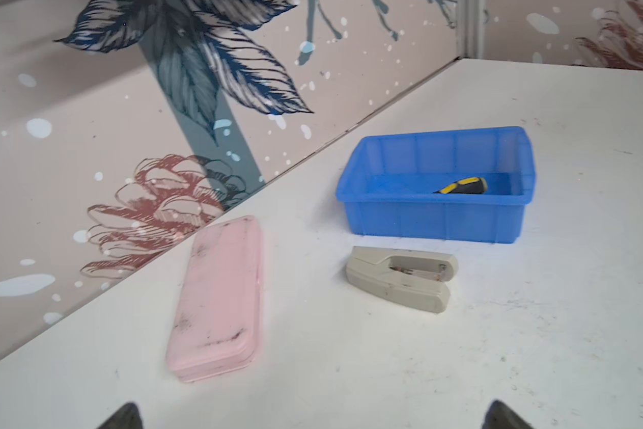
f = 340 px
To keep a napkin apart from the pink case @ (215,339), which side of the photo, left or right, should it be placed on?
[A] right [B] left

A

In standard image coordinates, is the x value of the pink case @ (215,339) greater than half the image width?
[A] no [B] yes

A

